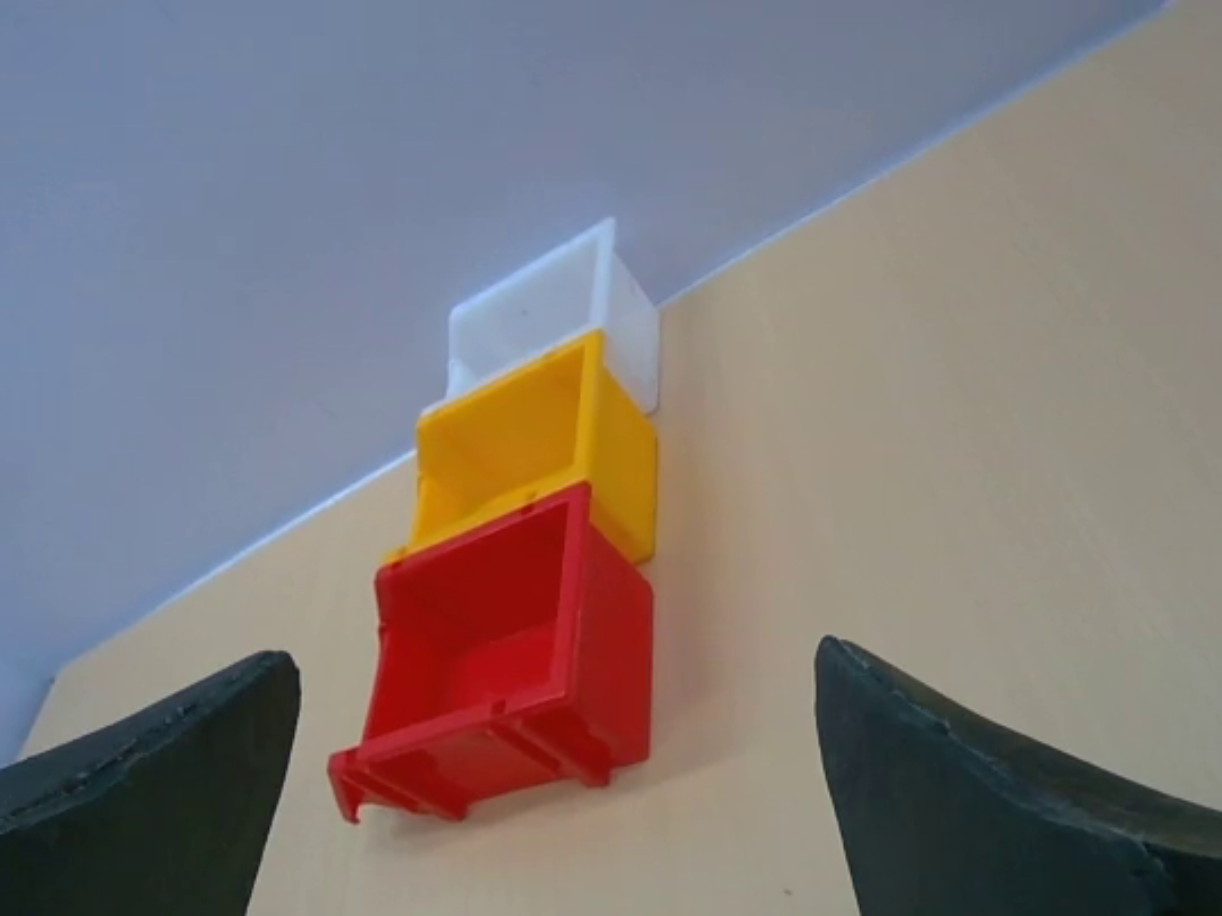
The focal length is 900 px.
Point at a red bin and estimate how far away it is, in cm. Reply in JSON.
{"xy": [506, 656], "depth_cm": 50.6}
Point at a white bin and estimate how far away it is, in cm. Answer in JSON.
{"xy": [572, 293], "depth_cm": 61.1}
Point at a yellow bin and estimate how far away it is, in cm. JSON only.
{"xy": [552, 425], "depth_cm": 55.0}
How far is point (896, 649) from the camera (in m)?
0.370
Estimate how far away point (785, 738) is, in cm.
37.6
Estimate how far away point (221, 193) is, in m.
0.578
